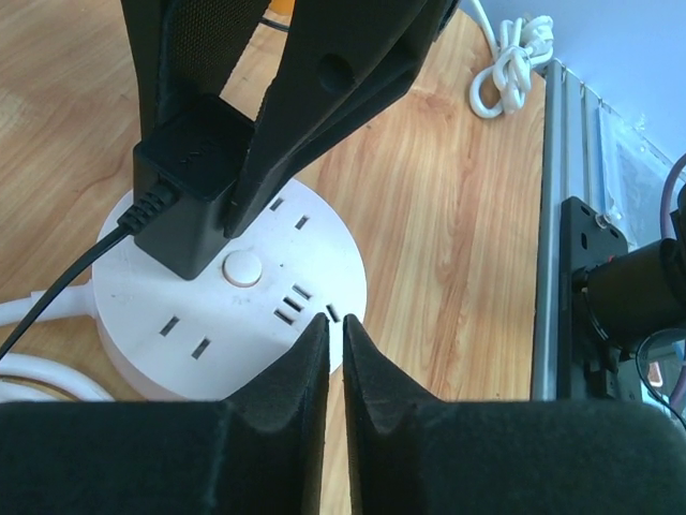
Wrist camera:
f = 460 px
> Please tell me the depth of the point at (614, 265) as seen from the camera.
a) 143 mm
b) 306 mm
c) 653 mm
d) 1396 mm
b
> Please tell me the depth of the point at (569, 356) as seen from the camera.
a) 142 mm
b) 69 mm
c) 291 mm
c
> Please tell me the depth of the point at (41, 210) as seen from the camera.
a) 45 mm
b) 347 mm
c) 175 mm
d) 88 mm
c
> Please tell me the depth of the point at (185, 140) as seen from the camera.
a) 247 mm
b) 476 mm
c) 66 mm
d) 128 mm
d
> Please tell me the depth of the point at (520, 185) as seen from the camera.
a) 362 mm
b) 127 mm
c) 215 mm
a
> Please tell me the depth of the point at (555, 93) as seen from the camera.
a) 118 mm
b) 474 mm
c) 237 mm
b
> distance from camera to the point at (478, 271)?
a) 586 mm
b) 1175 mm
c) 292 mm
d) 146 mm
c
